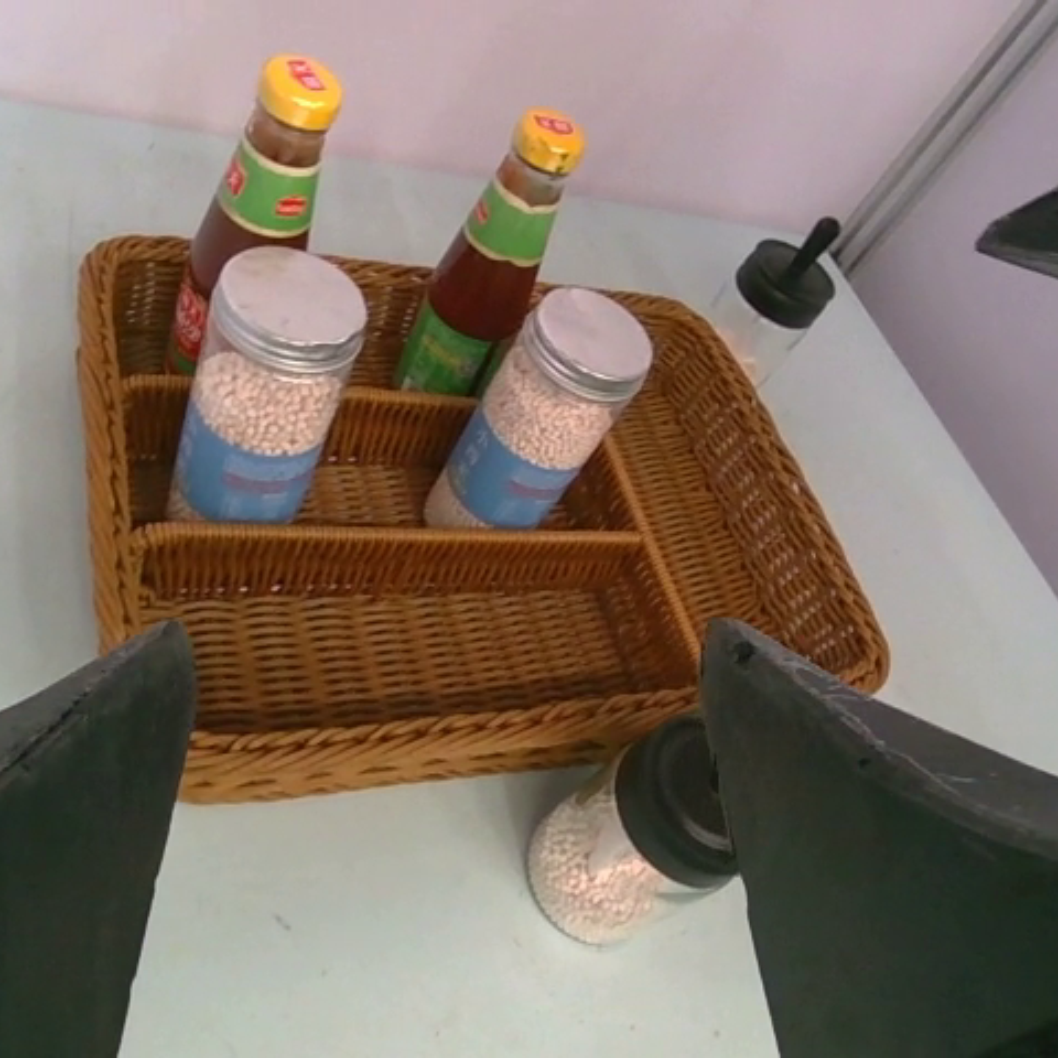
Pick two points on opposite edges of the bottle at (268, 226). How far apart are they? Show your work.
Actual size ~ 4.3 cm
Edge pixels: (212, 203), (308, 243)
Apparent size = sqrt((308 - 212)**2 + (243 - 203)**2) = 104 px
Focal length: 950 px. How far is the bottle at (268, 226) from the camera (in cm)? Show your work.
Distance = focal length * actual size / apparent size = 950 * 4.3 / 104 = 39.3 cm
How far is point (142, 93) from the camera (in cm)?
63.3
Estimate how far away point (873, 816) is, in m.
0.088
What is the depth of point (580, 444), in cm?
43.5
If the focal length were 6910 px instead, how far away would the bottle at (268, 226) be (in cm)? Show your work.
Distance = focal length * actual size / apparent size = 6910 * 4.3 / 104 = 285.7 cm
